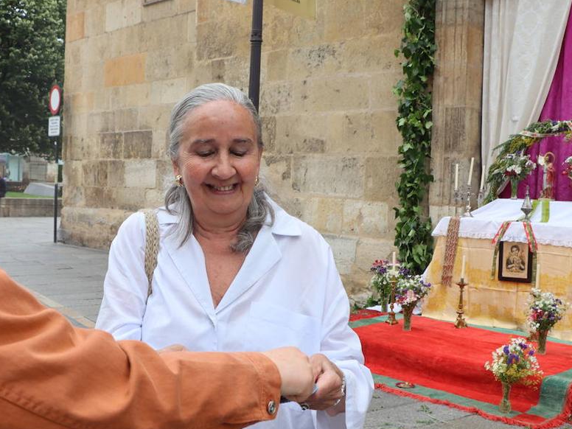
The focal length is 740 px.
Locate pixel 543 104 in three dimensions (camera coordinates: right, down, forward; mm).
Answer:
(2653, -1135, 7855)

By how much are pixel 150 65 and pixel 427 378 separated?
27.8ft

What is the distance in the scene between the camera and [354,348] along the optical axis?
2.08 meters

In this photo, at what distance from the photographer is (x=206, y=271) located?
6.98 ft

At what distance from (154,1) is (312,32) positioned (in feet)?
14.1

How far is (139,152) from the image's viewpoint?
12.9 meters

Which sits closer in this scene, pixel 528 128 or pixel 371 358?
pixel 371 358

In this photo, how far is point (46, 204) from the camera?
25337 millimetres

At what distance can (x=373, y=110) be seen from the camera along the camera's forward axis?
874 cm

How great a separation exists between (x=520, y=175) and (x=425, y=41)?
1.82m

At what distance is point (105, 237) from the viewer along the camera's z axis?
13.9m

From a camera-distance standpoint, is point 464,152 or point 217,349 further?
point 464,152

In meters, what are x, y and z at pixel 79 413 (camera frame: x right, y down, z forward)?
(-0.29, 0.28, 1.02)

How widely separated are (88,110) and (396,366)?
9961 mm

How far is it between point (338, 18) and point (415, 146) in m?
2.04

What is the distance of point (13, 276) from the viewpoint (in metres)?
10.6

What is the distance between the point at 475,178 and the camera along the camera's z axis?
8.14 meters

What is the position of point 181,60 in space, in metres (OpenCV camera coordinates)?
(-1.69, -2.48, 12.01)

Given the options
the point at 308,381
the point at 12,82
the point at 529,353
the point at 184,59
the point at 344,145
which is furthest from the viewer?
the point at 12,82

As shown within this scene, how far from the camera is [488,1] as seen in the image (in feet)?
26.9

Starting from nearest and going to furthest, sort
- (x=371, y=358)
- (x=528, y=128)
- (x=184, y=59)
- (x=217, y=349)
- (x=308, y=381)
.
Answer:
(x=308, y=381), (x=217, y=349), (x=371, y=358), (x=528, y=128), (x=184, y=59)

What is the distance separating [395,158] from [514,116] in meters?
1.34

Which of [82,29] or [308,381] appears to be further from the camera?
[82,29]
